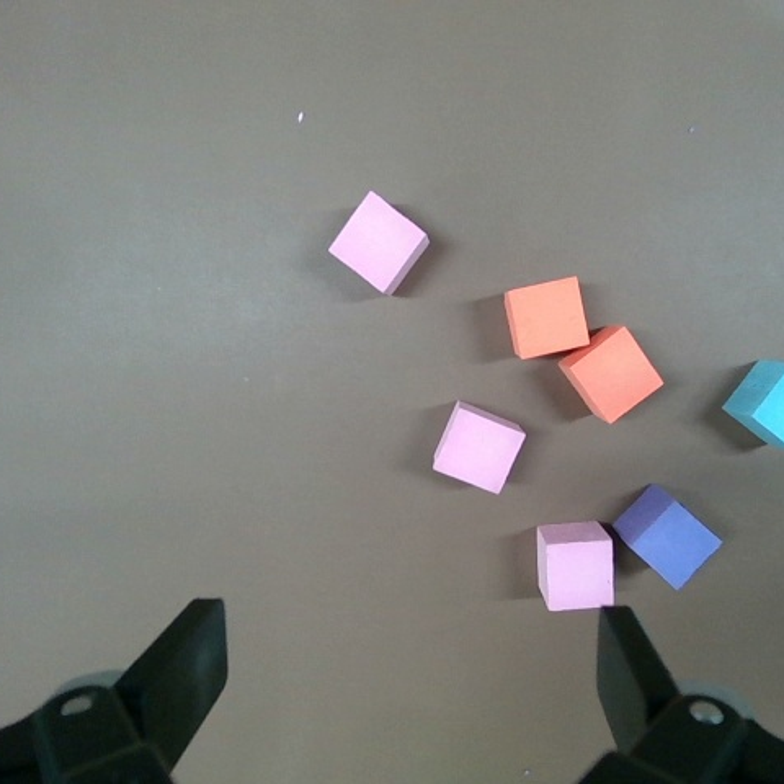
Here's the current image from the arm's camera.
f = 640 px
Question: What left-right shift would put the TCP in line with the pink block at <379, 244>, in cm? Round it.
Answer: left: 5 centimeters

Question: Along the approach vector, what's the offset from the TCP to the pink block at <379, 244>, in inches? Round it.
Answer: ~15 inches

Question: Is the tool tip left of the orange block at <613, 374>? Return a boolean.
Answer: true

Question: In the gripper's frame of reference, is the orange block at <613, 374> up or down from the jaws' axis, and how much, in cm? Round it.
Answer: up: 5 centimeters

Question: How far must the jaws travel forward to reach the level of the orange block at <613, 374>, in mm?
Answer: ~392 millimeters

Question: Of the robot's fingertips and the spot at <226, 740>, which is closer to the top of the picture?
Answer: the robot's fingertips

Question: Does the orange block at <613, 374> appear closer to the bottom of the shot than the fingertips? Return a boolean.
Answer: false

